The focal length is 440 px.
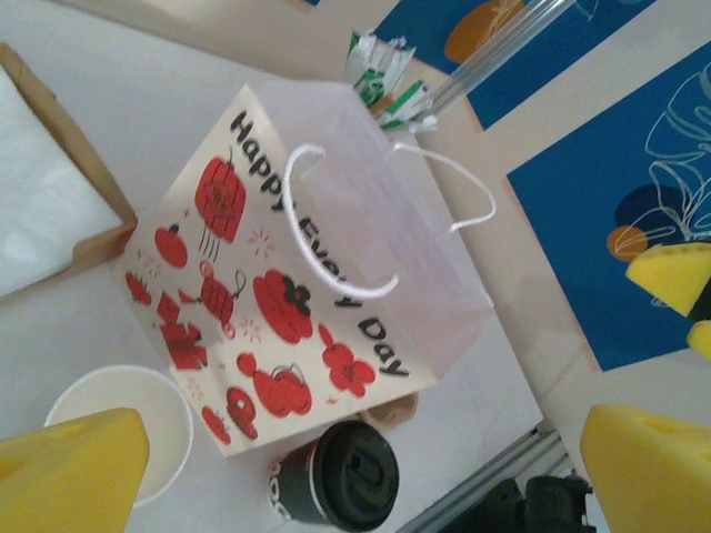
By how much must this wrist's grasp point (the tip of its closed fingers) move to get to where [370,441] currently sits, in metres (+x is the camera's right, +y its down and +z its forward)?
(0.011, 0.117, 0.283)

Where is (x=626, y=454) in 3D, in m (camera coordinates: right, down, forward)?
(0.050, 0.035, 0.079)

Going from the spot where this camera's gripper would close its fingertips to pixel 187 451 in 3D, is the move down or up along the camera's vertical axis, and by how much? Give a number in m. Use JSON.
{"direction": "down", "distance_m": 0.090}

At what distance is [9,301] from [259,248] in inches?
9.21

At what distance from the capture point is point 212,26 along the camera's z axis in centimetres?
63.9

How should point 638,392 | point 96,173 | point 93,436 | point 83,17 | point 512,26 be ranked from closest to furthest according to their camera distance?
point 93,436, point 96,173, point 83,17, point 638,392, point 512,26

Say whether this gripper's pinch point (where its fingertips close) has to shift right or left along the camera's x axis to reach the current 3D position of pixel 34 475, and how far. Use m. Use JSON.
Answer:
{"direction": "left", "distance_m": 0.050}

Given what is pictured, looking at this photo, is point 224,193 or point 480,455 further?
point 480,455

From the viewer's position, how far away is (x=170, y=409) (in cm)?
31.4

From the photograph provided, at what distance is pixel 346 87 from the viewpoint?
1.095 feet

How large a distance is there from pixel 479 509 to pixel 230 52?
77.2cm

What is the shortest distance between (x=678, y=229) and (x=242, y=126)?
2.388 ft

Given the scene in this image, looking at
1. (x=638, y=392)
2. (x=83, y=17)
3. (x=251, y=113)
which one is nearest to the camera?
(x=251, y=113)

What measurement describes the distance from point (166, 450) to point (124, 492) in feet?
0.840

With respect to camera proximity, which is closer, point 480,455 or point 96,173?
point 96,173

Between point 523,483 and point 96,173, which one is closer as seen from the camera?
point 96,173

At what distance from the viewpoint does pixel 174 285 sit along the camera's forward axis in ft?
1.199

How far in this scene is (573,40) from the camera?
2.617ft

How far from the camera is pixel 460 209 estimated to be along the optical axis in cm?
96.5

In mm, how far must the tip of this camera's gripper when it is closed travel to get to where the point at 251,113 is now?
213

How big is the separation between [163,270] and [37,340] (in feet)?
0.385

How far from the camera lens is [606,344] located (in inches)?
30.26

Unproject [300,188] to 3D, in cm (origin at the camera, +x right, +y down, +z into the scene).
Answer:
(-3.2, -4.4, 25.1)

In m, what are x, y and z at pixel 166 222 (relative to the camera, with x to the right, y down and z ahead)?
(-0.149, -0.034, 0.342)

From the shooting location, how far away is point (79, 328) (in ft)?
1.254

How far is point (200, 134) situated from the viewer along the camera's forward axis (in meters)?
0.573

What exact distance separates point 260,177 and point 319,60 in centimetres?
59.4
